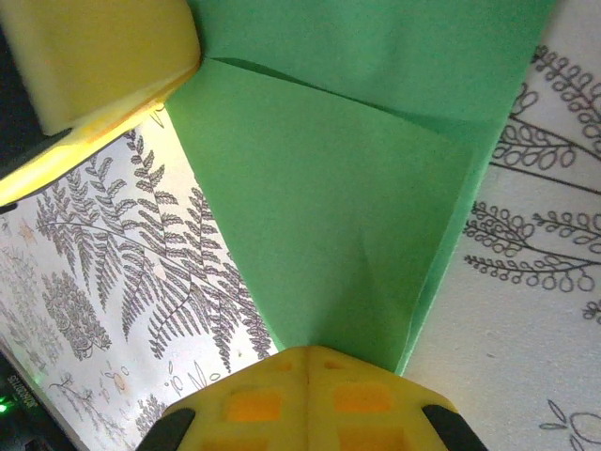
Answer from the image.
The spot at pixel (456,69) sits 5.7 cm from the camera.
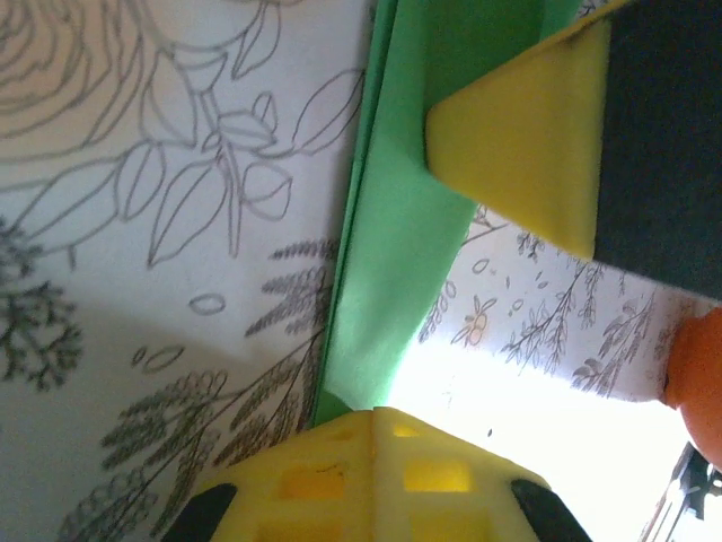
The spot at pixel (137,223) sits 6.1 cm from the camera.
